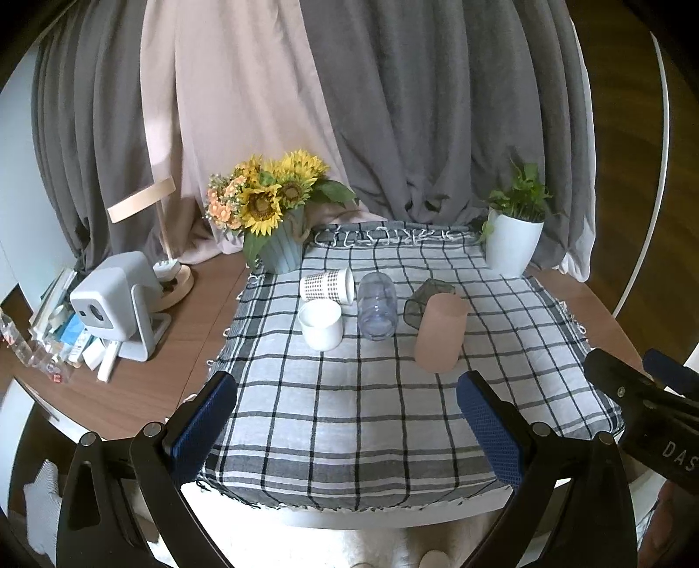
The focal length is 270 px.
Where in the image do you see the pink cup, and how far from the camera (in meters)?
(439, 332), 0.336 meters

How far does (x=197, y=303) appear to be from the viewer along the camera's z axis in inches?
21.86

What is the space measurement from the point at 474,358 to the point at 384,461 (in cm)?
21.9

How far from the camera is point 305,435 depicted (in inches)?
12.25

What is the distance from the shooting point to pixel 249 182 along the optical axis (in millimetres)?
433

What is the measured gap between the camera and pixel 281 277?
60.6 centimetres

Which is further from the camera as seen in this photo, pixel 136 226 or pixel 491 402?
pixel 136 226

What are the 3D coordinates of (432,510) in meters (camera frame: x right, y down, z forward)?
(0.107, 0.266, 0.242)

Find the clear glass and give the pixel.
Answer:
[377,309]

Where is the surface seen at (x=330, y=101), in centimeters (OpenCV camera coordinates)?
(-3.8, -47.6, 52.7)

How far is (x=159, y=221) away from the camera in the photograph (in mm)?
581

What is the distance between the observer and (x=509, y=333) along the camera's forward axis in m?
0.420

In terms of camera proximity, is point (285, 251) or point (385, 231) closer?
point (285, 251)

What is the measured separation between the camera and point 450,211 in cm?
63.3

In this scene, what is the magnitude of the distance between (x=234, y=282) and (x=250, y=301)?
0.359ft

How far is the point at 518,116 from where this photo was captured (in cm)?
41.8

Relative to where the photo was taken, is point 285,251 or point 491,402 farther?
point 285,251

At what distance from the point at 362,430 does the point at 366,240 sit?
0.499m

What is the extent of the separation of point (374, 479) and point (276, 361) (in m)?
0.235
